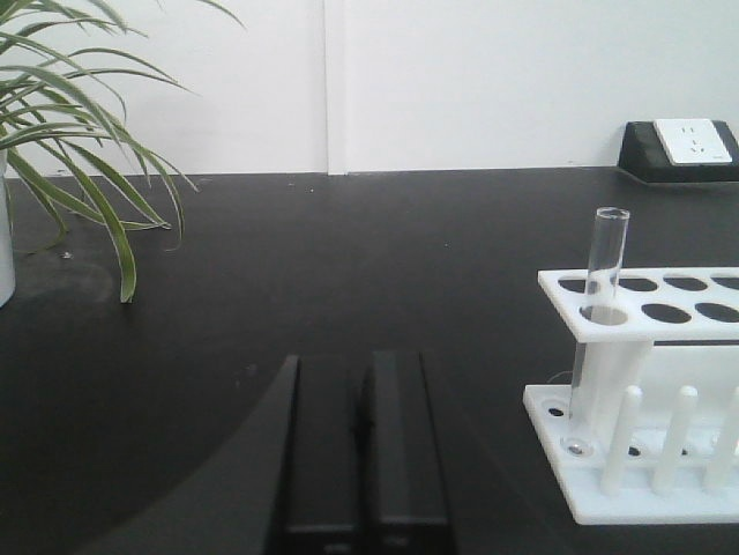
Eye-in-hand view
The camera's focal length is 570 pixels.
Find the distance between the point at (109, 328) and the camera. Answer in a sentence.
In this image, the depth of the point at (109, 328) is roughly 45.9 cm.
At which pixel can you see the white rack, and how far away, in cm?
(647, 335), 28.6 cm
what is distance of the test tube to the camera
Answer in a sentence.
Looking through the camera, the test tube is about 29.1 cm away.
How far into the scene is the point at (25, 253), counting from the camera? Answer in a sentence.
The point at (25, 253) appears at a camera distance of 58.5 cm.
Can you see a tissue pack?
no
